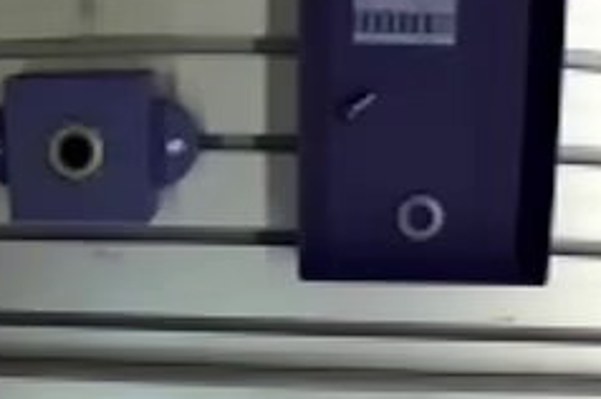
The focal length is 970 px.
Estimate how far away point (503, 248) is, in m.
0.500
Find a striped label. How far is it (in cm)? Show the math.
Pixel: (402, 1)
Edges: (354, 7), (458, 7)
Size in the image = 458 - 354 = 104 px
Actual size ≈ 5.1 cm
Distance from the camera = focal length · actual size / size in the image = 970 · 5.1 / 104 = 47.6 cm
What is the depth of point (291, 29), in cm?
46.6
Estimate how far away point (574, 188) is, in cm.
49.7
